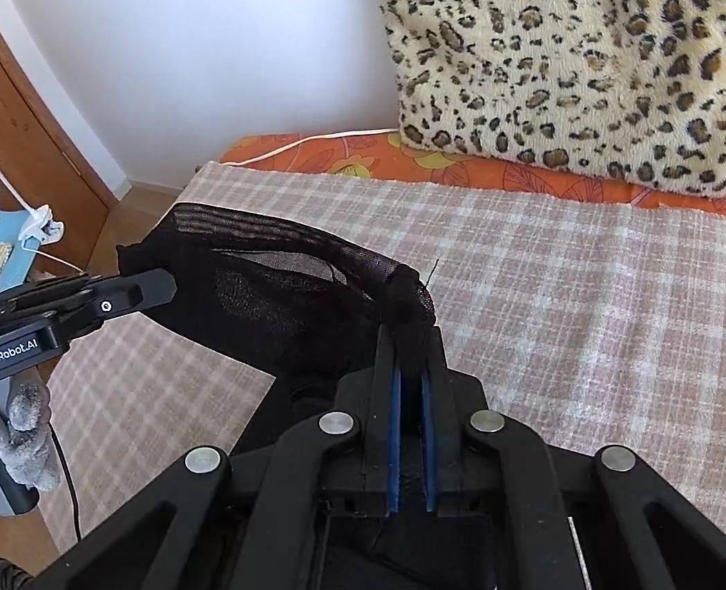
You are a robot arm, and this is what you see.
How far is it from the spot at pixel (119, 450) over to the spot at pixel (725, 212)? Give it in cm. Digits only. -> 61.3
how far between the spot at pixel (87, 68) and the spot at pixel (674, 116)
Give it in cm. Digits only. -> 141.3
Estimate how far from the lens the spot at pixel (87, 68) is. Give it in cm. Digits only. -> 95.8
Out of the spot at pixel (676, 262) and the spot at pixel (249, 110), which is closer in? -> spot at pixel (676, 262)
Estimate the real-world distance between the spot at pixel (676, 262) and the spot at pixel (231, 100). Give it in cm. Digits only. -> 77.2
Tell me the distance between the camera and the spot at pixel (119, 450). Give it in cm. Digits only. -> 36.5
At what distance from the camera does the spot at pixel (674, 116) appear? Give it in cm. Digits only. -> 25.1
